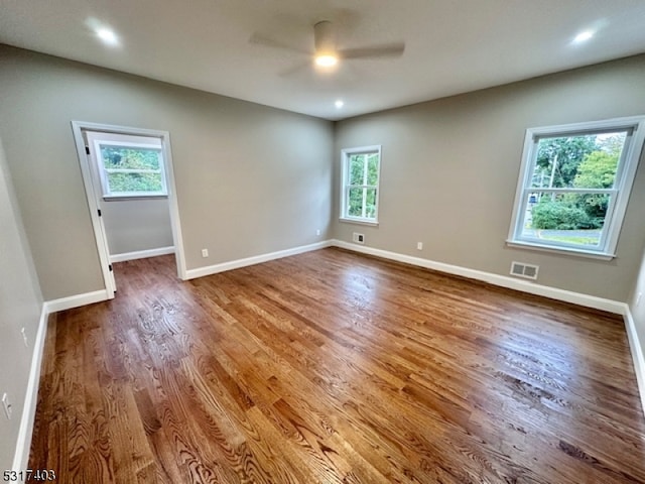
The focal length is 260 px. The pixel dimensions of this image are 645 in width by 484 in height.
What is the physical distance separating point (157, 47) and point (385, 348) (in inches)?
136

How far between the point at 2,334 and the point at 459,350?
10.0 feet

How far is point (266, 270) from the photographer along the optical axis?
4297mm

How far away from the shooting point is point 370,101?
13.3 ft

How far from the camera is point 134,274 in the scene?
4.12m

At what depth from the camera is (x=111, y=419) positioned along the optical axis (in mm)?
1579

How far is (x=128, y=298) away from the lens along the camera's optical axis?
326cm

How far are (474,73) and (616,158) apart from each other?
1754 mm

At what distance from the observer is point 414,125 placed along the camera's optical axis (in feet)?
13.9

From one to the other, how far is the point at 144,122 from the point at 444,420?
166 inches

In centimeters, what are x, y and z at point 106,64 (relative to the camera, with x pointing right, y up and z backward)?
(-230, 190, -280)

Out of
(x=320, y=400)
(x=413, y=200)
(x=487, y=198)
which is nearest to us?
(x=320, y=400)

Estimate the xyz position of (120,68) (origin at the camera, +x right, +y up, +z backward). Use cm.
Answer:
(-224, 192, -290)

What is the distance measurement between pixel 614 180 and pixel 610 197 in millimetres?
170

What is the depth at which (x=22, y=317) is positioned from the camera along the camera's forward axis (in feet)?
6.20

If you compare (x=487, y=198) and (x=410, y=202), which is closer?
(x=487, y=198)

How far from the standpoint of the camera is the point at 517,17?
197 centimetres

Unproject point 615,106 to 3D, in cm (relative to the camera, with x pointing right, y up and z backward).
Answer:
(299, 139, -268)

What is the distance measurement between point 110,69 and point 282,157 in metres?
2.47

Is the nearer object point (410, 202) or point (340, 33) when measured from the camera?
point (340, 33)

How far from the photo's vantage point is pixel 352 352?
2.23m

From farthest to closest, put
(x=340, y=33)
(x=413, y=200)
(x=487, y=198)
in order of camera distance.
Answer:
(x=413, y=200)
(x=487, y=198)
(x=340, y=33)

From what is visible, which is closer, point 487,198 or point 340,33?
point 340,33
